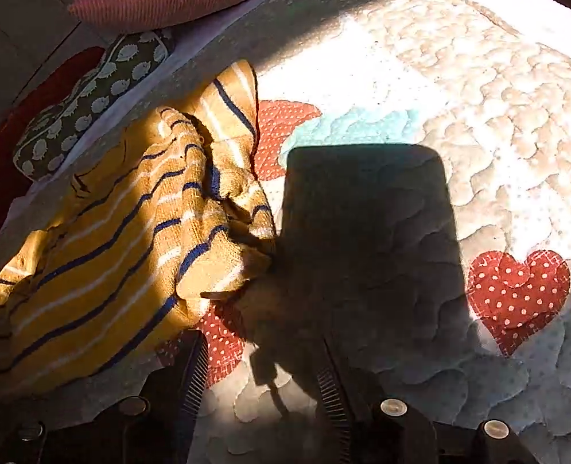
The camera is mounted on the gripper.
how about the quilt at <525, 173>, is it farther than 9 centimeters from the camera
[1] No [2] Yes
[2]
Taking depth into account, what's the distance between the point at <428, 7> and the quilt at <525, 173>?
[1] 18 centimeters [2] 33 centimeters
[1]
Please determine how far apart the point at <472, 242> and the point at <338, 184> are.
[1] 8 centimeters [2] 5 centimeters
[1]
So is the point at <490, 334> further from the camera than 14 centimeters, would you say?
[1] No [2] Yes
[1]
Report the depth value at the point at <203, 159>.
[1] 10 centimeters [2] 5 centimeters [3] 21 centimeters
[3]
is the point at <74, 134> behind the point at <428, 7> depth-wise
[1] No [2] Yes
[2]
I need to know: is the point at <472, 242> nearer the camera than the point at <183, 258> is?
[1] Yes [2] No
[1]
